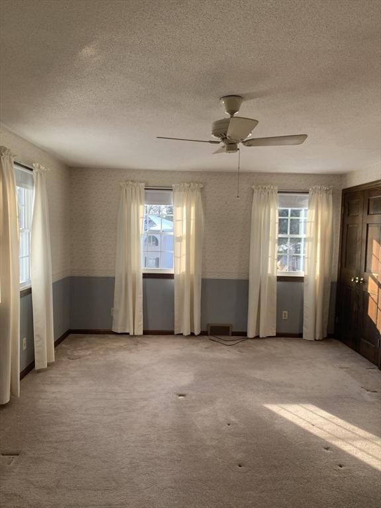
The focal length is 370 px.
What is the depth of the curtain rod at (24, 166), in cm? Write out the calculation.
Endpoints: (13, 163), (33, 170)
Physical size ≈ 20.8 cm
Size in pixels = √((33 - 13)² + (170 - 163)²) = 21 px
Distance from the camera = focal length · physical size / size in pixels = 370 · 20.8 / 21 = 366.5 cm
